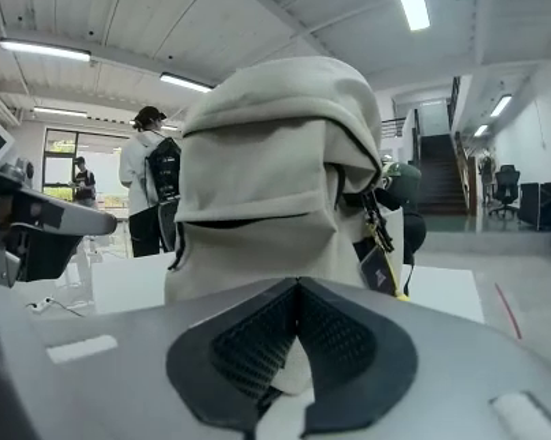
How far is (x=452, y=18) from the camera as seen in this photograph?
1059 millimetres

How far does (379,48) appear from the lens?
6.226 feet

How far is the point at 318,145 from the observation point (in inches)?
6.67

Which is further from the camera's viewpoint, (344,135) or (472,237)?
(472,237)

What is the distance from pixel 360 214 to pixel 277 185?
142 mm

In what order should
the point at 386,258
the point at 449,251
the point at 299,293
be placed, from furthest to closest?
the point at 449,251
the point at 386,258
the point at 299,293

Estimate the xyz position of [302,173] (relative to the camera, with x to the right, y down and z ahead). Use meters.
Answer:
(0.023, -0.041, 0.175)

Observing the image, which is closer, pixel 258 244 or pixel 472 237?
pixel 258 244

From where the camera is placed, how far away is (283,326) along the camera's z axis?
0.101 metres

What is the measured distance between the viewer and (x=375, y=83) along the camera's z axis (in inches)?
100.05

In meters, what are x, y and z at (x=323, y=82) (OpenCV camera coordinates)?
(0.049, -0.143, 0.178)

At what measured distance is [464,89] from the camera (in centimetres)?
217.0

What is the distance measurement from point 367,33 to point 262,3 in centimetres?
136.2

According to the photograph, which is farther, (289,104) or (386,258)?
(386,258)

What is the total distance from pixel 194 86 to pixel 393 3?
8.922ft

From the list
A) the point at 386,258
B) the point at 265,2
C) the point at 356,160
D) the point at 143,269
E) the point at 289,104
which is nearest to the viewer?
the point at 289,104

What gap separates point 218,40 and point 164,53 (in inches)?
34.68

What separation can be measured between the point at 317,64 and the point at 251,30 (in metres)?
2.563

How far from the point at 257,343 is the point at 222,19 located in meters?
2.734

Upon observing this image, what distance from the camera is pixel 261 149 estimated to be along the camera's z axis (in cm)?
20.6

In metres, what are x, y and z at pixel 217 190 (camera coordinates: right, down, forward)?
(-0.067, -0.033, 0.230)

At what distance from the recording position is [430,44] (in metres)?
1.583

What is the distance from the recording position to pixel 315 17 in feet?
4.950
